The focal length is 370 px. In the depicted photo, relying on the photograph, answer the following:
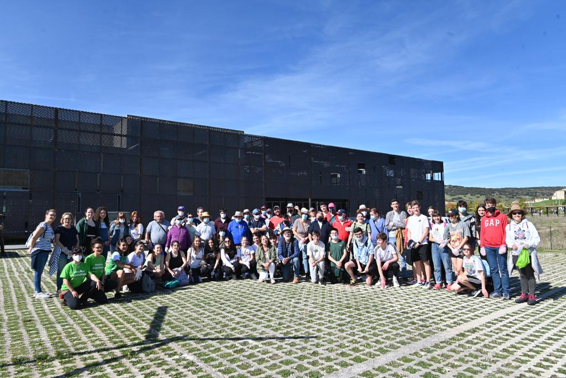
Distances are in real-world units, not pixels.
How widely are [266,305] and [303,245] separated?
2.95 metres

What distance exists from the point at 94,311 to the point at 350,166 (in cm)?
3072

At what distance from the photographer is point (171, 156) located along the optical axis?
2619 cm

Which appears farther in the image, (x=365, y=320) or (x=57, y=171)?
(x=57, y=171)

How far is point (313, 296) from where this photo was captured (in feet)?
24.9

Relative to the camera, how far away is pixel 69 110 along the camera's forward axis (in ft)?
74.4

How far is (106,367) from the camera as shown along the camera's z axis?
4.00 meters

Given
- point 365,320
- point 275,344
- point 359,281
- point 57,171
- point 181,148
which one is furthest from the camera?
point 181,148

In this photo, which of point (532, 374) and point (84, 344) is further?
point (84, 344)

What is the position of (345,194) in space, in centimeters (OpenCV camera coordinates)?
(580, 52, 3475)

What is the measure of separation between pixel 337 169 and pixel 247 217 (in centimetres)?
2480

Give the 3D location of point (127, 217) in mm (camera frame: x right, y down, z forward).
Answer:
(-10036, 1861, 24109)

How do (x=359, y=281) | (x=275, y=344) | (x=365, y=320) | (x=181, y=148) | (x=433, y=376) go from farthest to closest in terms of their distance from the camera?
(x=181, y=148) → (x=359, y=281) → (x=365, y=320) → (x=275, y=344) → (x=433, y=376)

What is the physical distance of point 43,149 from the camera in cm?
2173

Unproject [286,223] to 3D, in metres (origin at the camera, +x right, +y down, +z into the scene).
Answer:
(0.09, 1.02, 10.96)

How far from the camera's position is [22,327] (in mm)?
5461

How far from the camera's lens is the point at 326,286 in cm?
874

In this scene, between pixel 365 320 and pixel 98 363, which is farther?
pixel 365 320

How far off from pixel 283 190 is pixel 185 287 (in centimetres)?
2274

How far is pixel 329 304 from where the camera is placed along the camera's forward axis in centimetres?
688

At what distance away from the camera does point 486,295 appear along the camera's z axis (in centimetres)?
737

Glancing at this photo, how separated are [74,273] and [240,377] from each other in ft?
15.0

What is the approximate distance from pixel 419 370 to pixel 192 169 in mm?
24566
